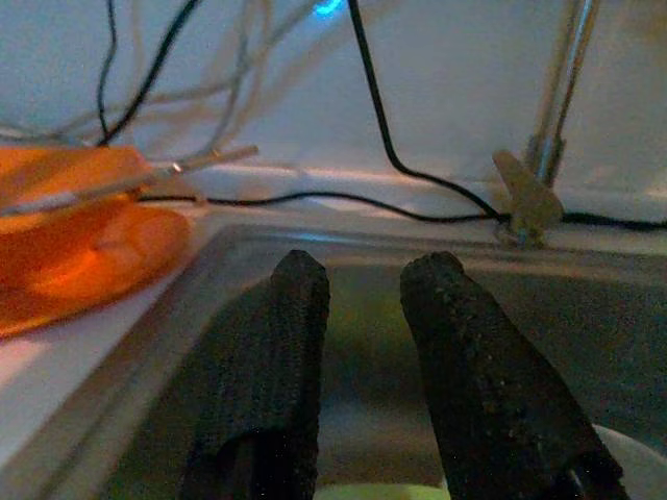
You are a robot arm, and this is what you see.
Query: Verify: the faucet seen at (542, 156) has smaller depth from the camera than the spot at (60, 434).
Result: no
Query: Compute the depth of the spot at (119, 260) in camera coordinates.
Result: 26.4 centimeters
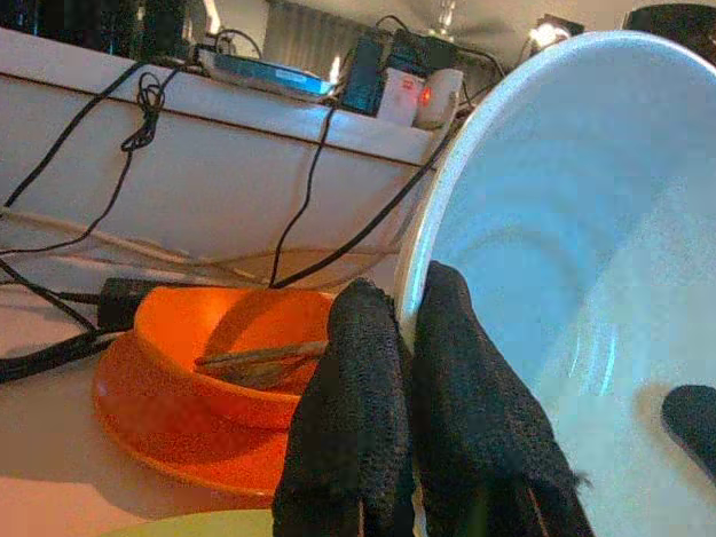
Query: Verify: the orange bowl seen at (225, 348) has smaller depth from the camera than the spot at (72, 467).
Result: no
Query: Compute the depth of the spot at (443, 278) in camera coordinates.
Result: 8.7 centimeters
